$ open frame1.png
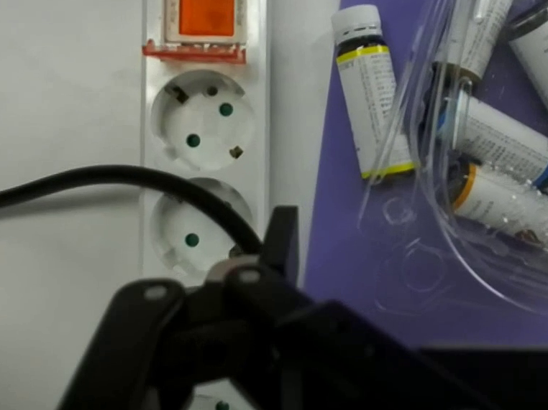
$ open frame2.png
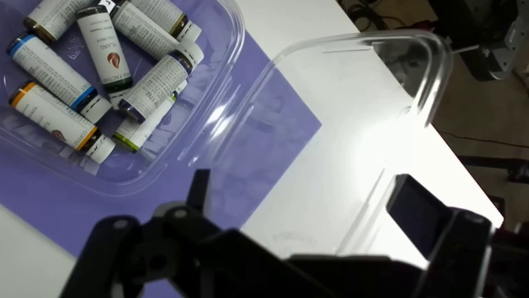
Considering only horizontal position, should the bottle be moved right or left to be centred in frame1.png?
Left
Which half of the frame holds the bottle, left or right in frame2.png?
Left
